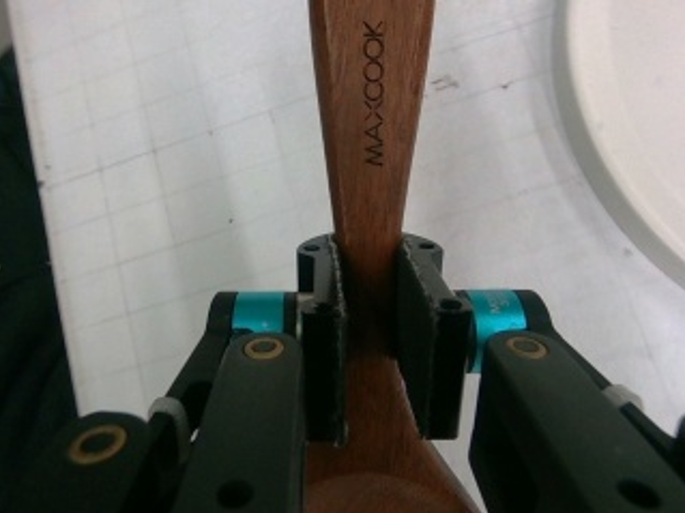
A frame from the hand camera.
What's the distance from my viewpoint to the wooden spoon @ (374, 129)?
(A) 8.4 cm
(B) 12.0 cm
(A)
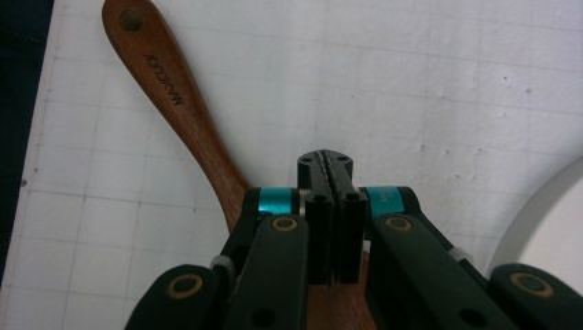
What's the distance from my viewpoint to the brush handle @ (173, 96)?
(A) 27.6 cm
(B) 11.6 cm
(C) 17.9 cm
(B)
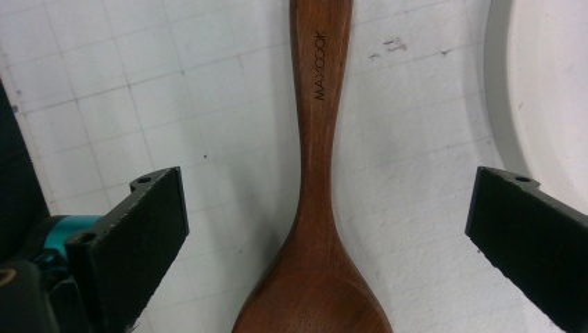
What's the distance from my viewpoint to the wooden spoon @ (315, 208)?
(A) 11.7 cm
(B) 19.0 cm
(A)
